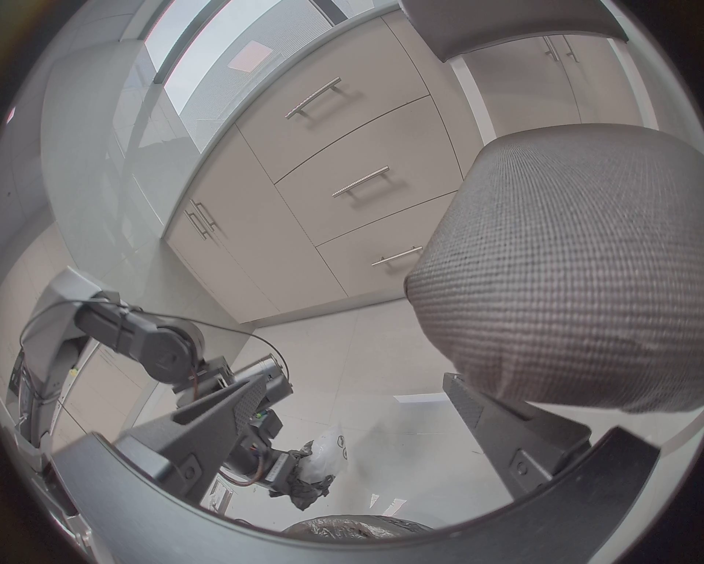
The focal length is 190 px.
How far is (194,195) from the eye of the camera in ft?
1.799

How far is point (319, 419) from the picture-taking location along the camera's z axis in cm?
47.4

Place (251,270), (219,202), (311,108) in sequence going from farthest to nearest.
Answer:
(251,270), (219,202), (311,108)

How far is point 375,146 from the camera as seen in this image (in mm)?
374

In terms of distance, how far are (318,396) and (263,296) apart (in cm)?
49.3

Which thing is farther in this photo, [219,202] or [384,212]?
[219,202]

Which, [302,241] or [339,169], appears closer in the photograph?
[339,169]

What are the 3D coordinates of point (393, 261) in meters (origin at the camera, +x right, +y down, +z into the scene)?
(0.124, -0.062, 0.560)

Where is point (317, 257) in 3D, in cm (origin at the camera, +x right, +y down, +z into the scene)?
(-11.0, -8.1, 61.0)

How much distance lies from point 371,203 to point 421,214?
0.129 m

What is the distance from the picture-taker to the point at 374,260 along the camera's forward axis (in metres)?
0.574

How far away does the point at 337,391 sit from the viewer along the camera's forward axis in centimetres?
52.7

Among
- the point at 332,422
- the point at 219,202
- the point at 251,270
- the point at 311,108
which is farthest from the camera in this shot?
the point at 251,270

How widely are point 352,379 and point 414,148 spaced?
0.632 m

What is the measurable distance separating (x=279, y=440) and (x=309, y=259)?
1.936 ft

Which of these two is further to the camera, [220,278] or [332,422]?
[220,278]

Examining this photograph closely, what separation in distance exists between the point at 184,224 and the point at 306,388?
84.5 cm

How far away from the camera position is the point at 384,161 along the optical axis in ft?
1.285

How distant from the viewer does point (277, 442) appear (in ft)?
1.494

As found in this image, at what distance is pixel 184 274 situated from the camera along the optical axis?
0.818 m

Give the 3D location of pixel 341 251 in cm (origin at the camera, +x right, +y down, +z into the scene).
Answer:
(-3.1, -9.4, 57.6)

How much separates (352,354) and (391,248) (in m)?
0.366

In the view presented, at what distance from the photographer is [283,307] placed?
829mm
